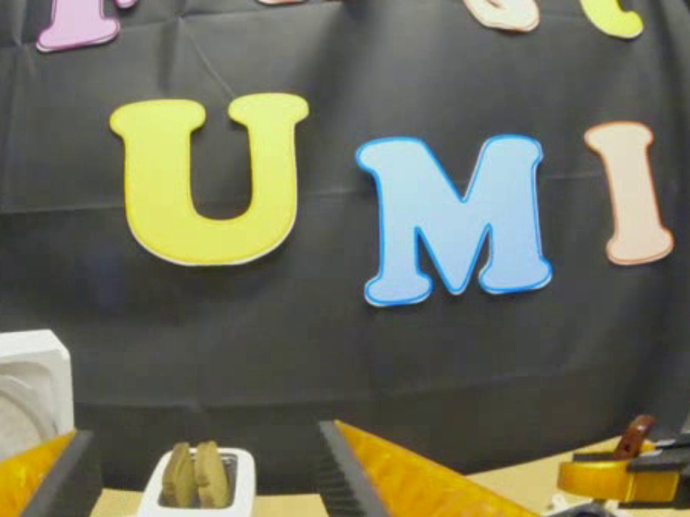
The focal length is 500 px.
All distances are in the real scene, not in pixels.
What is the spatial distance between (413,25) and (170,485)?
0.969 metres

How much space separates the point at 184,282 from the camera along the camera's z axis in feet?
2.643

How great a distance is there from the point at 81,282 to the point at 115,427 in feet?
1.060

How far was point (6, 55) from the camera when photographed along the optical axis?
29.88 inches

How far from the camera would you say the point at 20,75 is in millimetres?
765

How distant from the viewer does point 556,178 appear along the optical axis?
0.873m

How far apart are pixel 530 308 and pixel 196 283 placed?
2.001 ft

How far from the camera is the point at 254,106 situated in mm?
829

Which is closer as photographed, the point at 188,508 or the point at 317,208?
the point at 188,508

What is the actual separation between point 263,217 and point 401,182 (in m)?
0.251

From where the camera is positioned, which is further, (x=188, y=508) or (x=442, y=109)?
(x=442, y=109)

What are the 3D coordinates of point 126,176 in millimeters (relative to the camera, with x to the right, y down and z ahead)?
(-385, -166, 791)

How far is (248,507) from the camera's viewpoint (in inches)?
20.44

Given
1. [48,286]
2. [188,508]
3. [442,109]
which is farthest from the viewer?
[442,109]

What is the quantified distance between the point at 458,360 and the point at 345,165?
0.442 m

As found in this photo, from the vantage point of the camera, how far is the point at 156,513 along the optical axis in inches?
18.91

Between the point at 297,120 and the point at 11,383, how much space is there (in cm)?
67.7

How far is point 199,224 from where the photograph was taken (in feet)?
2.656

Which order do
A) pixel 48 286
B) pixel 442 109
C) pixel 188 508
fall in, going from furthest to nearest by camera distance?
pixel 442 109
pixel 48 286
pixel 188 508

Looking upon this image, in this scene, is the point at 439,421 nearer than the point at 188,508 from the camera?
No

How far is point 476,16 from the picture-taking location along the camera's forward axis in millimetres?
870

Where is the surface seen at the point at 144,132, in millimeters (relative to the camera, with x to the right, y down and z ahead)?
(-353, -260, 794)

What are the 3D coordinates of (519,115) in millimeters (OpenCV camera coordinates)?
(354, -296, 872)
